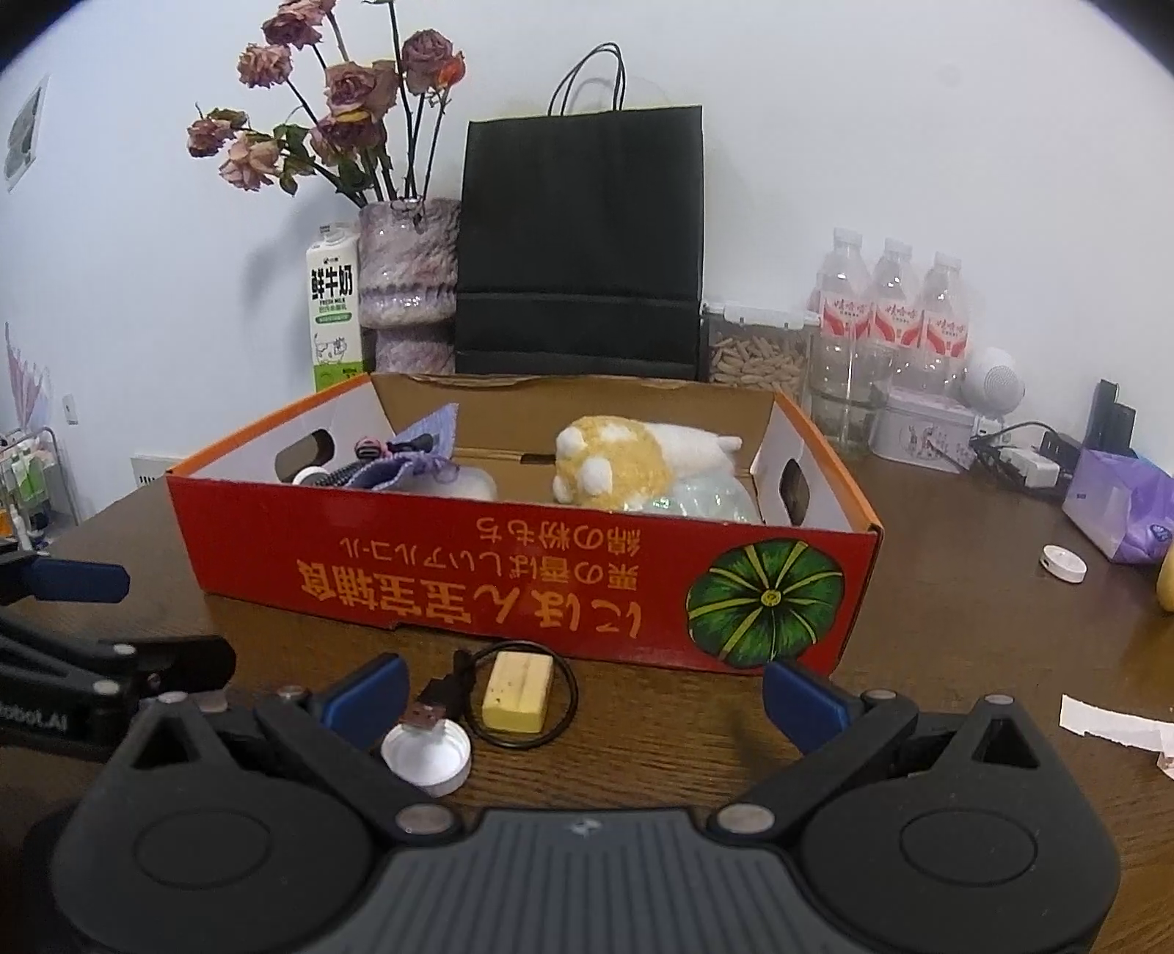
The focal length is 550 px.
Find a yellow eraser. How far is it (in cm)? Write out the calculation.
Position in the image: (519, 680)
Opposite edges: (487, 687), (548, 697)
Span in the image = sqrt((548 - 487)**2 + (697 - 687)**2) = 62 px
Real span ~ 2.3 cm
Distance from the camera = focal length * real span / span in the image = 550 * 2.3 / 62 = 20.4 cm
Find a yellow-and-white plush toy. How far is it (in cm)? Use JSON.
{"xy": [609, 461], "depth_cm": 28.4}
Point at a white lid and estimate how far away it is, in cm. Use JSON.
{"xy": [434, 759], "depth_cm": 16.2}
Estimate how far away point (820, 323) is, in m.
0.48
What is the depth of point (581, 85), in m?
0.49
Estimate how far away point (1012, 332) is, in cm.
49.1
